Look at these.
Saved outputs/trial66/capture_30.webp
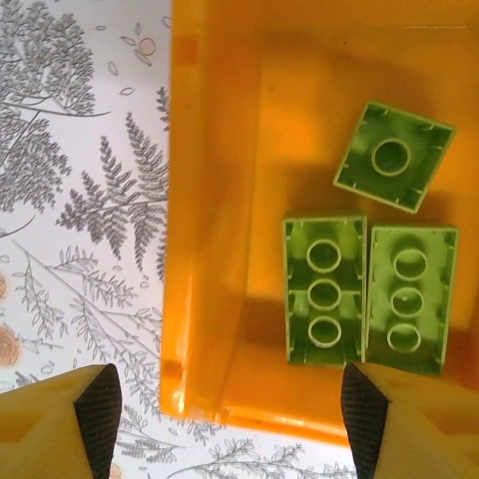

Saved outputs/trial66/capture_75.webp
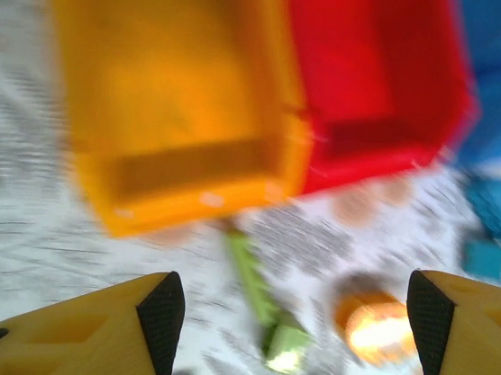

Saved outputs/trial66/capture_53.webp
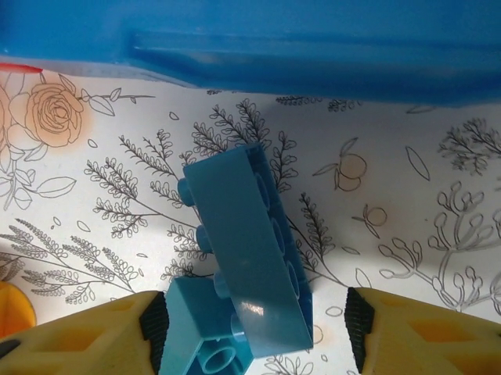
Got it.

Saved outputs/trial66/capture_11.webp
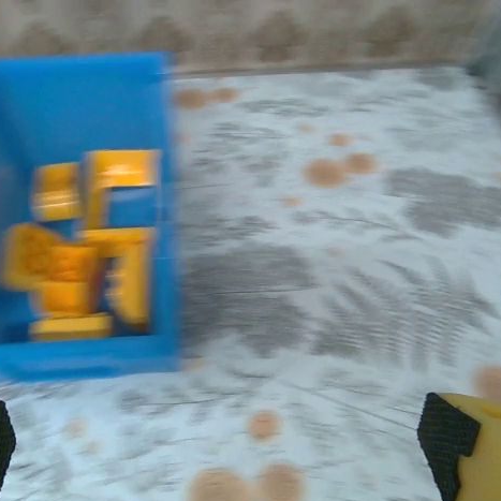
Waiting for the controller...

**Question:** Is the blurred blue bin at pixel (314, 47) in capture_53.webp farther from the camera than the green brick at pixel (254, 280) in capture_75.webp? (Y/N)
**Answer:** N

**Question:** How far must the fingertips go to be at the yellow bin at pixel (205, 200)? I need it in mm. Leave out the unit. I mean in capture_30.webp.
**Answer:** 47

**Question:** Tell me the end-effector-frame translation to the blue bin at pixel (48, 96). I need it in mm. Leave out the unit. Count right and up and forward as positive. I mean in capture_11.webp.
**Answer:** -138, 45, 309

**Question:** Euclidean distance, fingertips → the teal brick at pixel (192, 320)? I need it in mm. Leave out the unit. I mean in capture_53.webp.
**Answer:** 24

